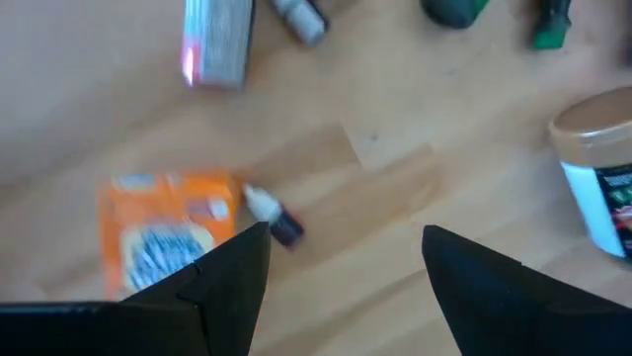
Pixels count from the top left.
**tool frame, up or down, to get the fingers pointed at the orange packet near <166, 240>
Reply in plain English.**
For pointing at the orange packet near <166, 240>, the required vertical shift in the gripper's own frame is down.

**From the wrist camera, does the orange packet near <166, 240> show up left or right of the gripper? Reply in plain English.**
In this image, the orange packet near <166, 240> sits on the gripper's left.

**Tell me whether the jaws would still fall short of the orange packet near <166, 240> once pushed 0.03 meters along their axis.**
Yes

